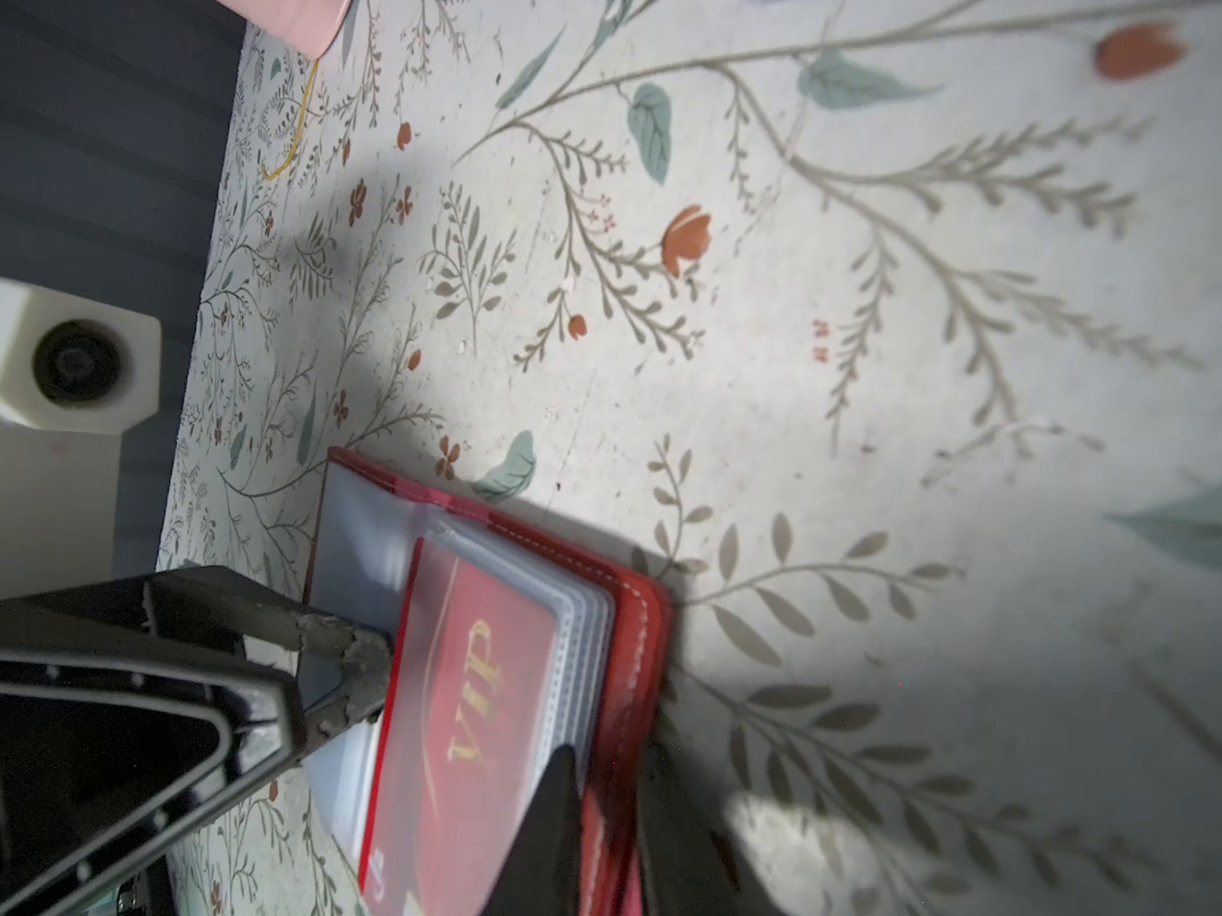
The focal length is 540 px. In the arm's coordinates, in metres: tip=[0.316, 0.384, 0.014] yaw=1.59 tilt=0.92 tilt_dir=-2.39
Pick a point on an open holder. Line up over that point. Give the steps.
Open holder: at (634, 650)
Spot straight below the gripper: (620, 779)
Gap right in the picture ≈ 0.006 m
Gap up in the picture ≈ 0.022 m
Picture right, in the arm's axes = (cos(yaw), sin(yaw)) = (cos(1.59), sin(1.59)) = (-0.019, 1.000)
Picture up, in the arm's axes = (-sin(yaw), cos(yaw)) = (-1.000, -0.019)
Move = gap right · picture right + gap up · picture up = 0.006 · (-0.019, 1.000) + 0.022 · (-1.000, -0.019) = (-0.022, 0.006) m
New position = tip + move = (0.316, 0.384) + (-0.022, 0.006) = (0.294, 0.390) m
Length of the move = √((-0.022)² + 0.006²) = 0.023 m
Lined up before moving (within 0.02 m)? 0.023 ≥ 0.02, so no
